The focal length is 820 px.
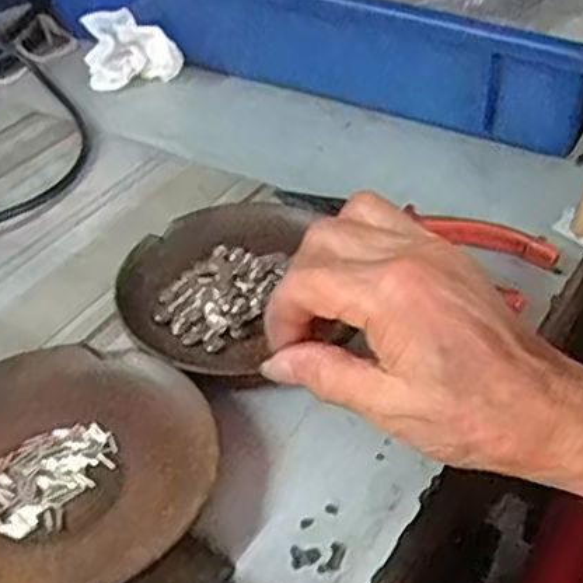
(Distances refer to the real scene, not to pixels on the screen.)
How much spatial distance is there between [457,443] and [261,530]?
2.96 inches

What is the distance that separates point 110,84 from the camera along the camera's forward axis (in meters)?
0.550

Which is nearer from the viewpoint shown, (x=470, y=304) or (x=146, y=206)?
(x=470, y=304)

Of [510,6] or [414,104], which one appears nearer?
[414,104]

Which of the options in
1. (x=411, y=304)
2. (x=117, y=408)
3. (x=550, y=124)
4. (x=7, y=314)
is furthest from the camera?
(x=550, y=124)

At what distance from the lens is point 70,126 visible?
20.11 inches

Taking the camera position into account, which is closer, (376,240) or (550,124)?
(376,240)

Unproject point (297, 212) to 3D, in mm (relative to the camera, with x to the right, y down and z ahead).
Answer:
(3, -40, 413)

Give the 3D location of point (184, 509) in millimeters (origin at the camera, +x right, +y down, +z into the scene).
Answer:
(-36, 73, 280)

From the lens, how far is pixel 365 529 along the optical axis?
287 mm

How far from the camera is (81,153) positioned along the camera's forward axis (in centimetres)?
48.9

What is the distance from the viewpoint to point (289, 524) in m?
0.290

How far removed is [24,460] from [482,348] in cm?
17.1

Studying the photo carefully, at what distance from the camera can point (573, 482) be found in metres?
0.268

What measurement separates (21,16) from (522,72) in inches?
14.49

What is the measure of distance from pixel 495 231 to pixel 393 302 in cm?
14.3

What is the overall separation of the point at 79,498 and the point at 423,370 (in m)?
0.130

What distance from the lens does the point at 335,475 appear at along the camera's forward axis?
30.5 centimetres

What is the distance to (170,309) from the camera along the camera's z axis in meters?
0.368

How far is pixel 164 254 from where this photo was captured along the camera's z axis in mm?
393

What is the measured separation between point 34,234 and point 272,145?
0.494 feet

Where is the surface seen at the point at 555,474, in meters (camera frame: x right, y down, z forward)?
(0.087, 0.060, 0.268)

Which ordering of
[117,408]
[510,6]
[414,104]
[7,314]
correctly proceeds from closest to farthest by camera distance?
1. [117,408]
2. [7,314]
3. [414,104]
4. [510,6]
